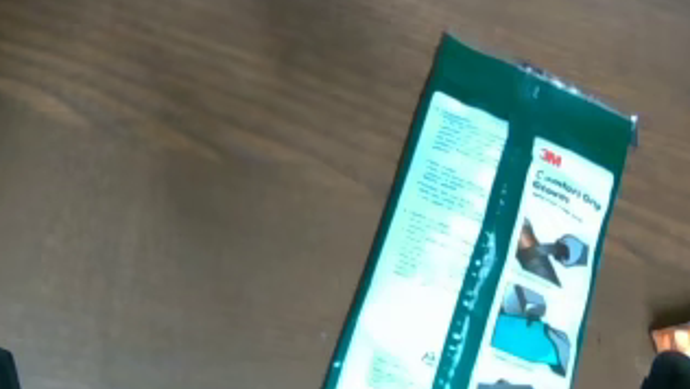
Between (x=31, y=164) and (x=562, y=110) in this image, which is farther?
(x=562, y=110)

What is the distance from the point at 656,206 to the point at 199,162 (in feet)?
0.970

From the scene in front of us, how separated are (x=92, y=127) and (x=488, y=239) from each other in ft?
0.772

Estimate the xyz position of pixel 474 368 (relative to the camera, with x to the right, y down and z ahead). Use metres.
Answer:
(0.072, 0.096, 0.404)

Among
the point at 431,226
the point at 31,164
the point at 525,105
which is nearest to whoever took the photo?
the point at 31,164

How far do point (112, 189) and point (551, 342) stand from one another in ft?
0.863

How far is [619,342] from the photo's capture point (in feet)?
1.448

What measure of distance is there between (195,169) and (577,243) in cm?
23.5

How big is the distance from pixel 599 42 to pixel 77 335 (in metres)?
0.380

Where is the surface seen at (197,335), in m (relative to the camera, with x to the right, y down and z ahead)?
(-0.077, 0.073, 0.376)

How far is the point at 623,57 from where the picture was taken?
1.611 ft

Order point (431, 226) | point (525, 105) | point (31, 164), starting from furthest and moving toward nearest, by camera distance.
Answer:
point (525, 105) > point (431, 226) > point (31, 164)

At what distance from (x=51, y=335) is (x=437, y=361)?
0.204 m

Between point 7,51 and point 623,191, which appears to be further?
point 623,191

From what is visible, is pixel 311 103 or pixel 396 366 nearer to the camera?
pixel 396 366

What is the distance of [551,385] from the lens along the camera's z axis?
414mm

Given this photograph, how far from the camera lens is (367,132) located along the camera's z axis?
427mm

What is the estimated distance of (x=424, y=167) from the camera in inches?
16.85

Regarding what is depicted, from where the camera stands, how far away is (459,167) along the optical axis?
43.4cm

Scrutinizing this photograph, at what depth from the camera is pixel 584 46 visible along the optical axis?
48.4 centimetres

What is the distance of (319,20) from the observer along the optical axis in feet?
1.425

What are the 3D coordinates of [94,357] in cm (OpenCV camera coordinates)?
(-12.6, 8.1, 36.0)

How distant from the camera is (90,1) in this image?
398mm
